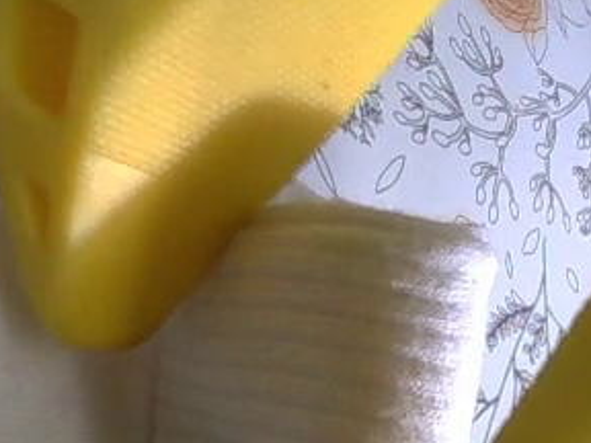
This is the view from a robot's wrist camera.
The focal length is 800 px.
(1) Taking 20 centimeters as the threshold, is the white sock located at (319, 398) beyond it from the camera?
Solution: No.
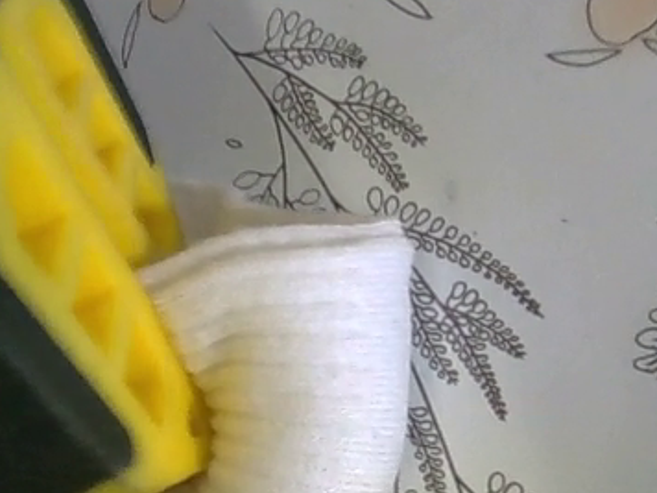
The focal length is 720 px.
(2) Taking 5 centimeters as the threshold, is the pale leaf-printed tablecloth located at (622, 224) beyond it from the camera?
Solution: Yes.
